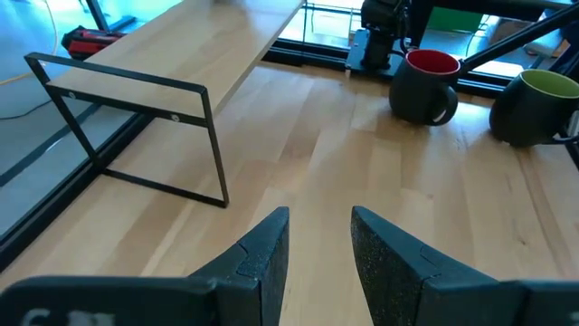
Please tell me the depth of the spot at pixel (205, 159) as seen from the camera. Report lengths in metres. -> 0.459 m
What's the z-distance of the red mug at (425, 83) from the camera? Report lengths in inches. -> 18.3 in
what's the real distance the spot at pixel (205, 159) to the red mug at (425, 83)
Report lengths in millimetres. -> 369 mm
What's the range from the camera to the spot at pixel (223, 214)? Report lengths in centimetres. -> 39.2 cm
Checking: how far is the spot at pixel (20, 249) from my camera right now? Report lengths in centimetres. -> 34.1 cm
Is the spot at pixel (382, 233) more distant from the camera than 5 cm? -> yes
